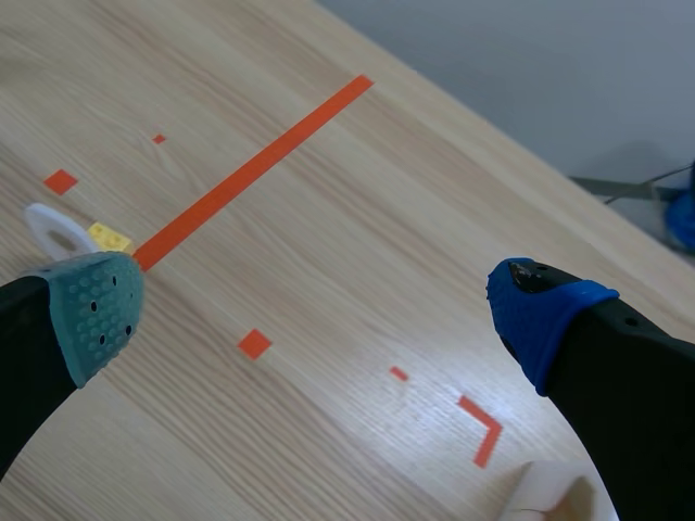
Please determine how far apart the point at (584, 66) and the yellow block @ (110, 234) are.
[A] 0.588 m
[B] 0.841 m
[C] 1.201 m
C
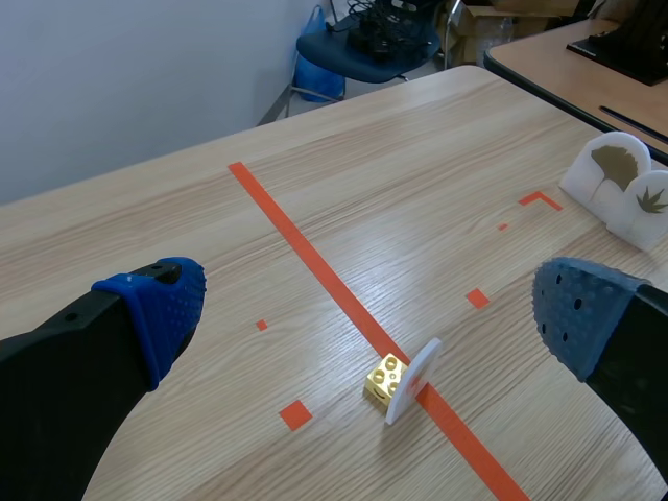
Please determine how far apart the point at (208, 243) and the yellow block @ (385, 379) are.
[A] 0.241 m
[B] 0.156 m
A
